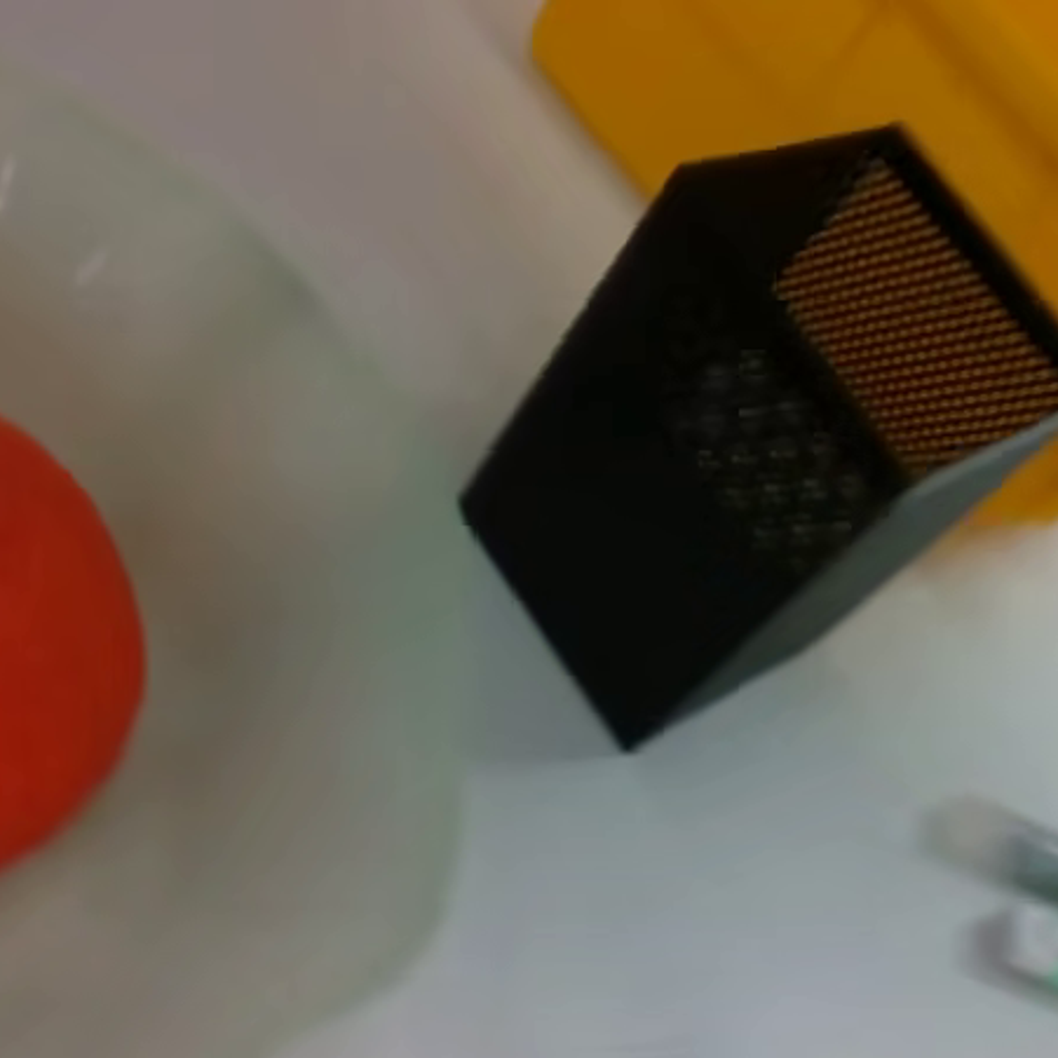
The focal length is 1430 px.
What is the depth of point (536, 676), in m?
0.322
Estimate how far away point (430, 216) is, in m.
0.384
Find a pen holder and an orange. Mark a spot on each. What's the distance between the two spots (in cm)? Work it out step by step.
Pen holder: pixel (735, 470), depth: about 26.9 cm
Orange: pixel (8, 681), depth: about 20.8 cm
Difference in the image plane: about 11.4 cm
Depth difference = 26.9 - 20.8 = 6.1 cm
Straight-line distance = sqrt(difference in the image plane^2 + depth difference^2) = sqrt(11.4^2 + 6.1^2) = 12.9 cm
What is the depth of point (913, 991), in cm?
32.8
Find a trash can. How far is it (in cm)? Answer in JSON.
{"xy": [1040, 141], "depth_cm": 33.5}
